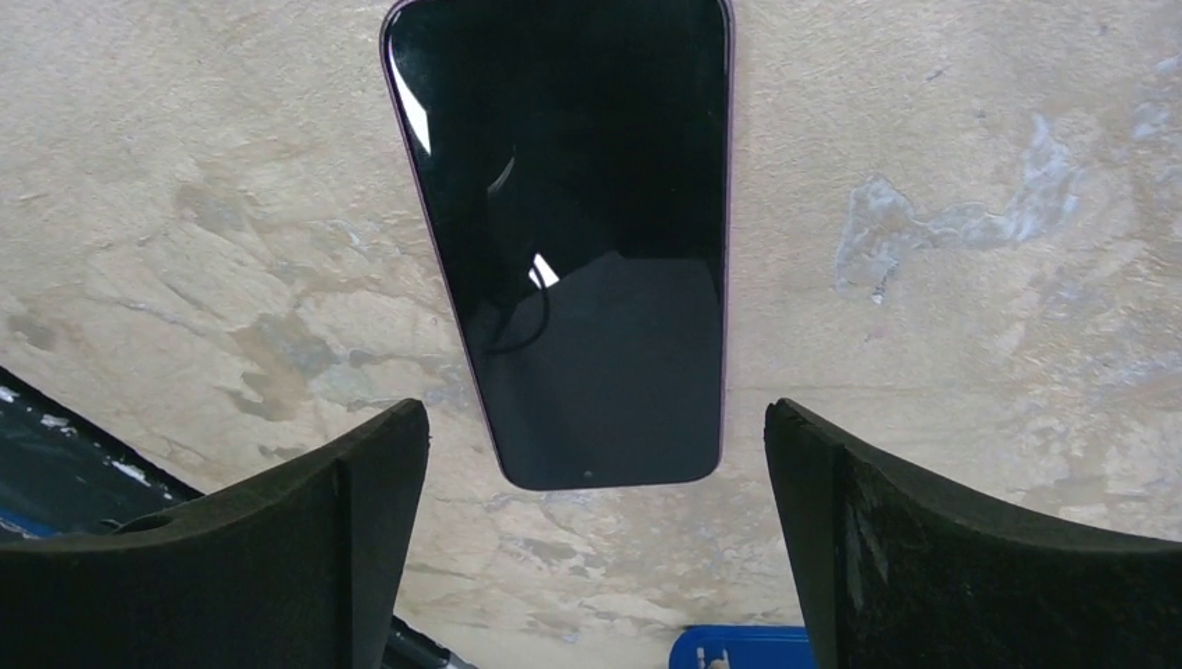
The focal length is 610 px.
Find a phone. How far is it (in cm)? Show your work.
Pixel: (572, 237)
Opposite edges: (434, 245), (726, 245)
Size in pixels = 726 − 434 = 292 px
Actual size ≈ 7.2 cm
Depth = focal length × actual size / size in pixels = 610 × 7.2 / 292 = 15.0 cm
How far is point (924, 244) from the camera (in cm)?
15.3
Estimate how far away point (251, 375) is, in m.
0.187
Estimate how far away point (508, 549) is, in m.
0.244
